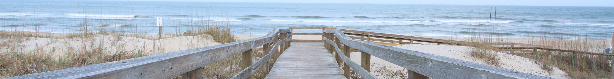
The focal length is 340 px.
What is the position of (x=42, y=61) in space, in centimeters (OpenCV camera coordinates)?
(-336, 28, 436)

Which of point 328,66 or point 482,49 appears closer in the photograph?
point 328,66

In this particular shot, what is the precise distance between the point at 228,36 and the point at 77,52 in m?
3.80

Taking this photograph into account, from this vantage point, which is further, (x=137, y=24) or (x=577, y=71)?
(x=137, y=24)

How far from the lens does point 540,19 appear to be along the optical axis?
42.6 m

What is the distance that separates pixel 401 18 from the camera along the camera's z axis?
41.1 m

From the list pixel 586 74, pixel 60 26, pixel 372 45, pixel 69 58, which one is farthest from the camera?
pixel 60 26

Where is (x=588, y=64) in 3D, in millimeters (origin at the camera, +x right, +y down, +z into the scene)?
(5085, 447, 6199)

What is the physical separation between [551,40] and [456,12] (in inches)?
2260

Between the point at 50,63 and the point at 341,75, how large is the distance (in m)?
3.51

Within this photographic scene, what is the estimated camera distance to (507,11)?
71000 mm

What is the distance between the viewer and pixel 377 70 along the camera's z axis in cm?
609

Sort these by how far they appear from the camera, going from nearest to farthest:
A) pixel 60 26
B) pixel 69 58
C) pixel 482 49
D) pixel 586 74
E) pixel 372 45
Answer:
1. pixel 372 45
2. pixel 69 58
3. pixel 586 74
4. pixel 482 49
5. pixel 60 26

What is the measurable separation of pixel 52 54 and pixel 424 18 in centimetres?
3966

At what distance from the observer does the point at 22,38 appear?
6.98 m

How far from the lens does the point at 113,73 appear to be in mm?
1475

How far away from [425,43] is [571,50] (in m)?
7.94

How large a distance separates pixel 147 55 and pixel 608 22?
49.5m

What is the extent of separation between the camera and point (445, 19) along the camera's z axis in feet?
135

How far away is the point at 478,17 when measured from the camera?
4562 centimetres

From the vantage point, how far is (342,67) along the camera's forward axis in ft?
20.1

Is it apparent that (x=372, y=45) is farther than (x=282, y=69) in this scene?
No

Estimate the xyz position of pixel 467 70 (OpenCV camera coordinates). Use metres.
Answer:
(0.79, 0.15, 1.69)
